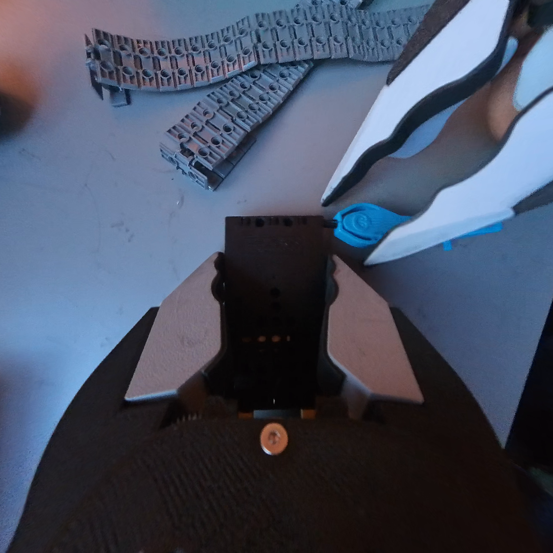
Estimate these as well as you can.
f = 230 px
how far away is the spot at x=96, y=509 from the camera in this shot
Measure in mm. 41 millimeters
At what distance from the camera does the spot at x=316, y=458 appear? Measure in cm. 4.7 centimeters
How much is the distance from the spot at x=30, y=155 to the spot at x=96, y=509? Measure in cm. 22.1 centimeters
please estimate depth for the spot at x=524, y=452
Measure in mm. 158 millimeters
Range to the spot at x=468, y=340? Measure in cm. 15.0 centimeters
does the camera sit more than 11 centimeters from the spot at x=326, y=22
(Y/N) Y
